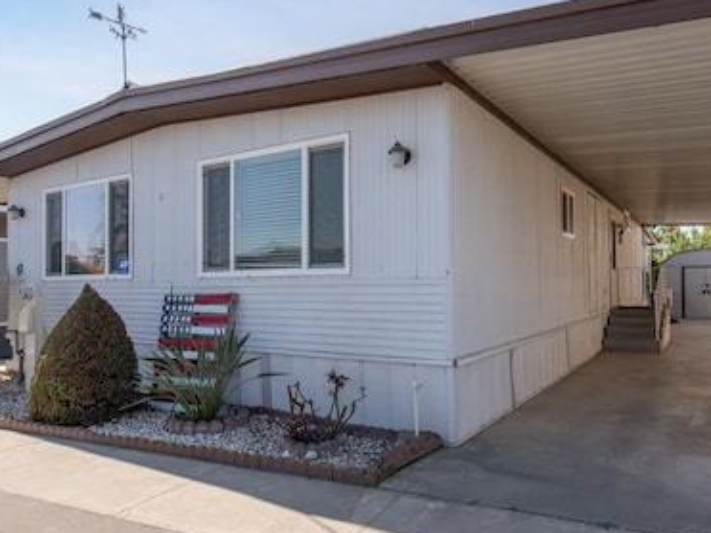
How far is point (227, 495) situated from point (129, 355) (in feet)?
9.15

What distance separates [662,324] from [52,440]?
1078 centimetres

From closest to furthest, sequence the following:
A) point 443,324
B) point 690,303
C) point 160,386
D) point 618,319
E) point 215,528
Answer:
1. point 215,528
2. point 443,324
3. point 160,386
4. point 618,319
5. point 690,303

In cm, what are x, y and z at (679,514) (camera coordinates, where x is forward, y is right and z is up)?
(347, 200, -154)

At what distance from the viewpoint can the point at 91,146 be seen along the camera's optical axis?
8434mm

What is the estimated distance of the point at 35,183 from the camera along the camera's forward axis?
9.49 meters

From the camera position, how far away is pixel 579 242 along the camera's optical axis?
9.89m

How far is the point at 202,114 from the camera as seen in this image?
6.92 metres

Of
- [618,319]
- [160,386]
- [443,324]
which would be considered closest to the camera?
[443,324]

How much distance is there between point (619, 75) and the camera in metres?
5.06

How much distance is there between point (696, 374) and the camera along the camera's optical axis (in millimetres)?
8403

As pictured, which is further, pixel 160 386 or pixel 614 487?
pixel 160 386

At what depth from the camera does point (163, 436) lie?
572 cm

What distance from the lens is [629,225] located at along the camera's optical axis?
15.5 meters

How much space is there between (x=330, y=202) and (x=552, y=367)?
4.18 metres

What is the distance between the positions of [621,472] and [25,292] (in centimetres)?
741

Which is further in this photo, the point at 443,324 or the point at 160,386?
the point at 160,386

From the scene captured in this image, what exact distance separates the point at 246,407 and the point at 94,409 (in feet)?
4.68

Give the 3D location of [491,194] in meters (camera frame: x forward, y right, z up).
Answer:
(6.16, 1.43, 0.75)

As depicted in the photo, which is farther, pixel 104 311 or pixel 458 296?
pixel 104 311

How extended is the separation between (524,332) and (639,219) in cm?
1120

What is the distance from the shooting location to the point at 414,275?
5.44 metres

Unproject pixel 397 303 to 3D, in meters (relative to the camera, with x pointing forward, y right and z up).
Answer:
(5.55, 0.41, -0.35)
